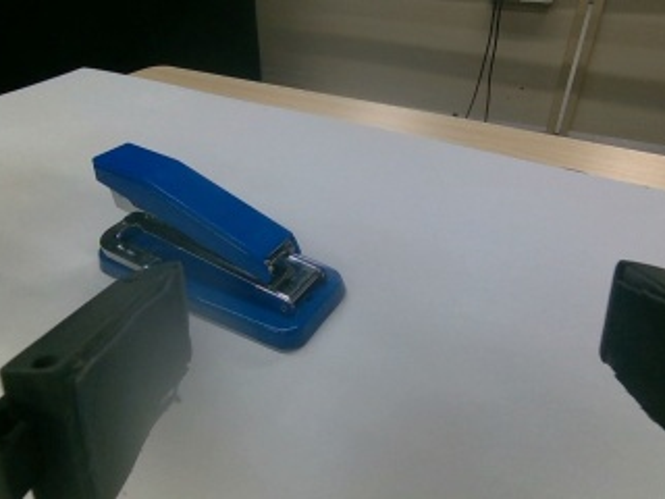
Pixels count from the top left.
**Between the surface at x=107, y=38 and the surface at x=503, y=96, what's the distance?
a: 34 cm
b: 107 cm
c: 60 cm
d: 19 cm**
b

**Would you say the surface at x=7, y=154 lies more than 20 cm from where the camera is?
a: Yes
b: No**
a

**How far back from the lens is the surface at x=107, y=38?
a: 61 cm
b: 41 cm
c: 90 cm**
c

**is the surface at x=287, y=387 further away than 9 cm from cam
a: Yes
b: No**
a

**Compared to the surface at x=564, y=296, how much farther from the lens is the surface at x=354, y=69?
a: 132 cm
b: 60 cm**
a

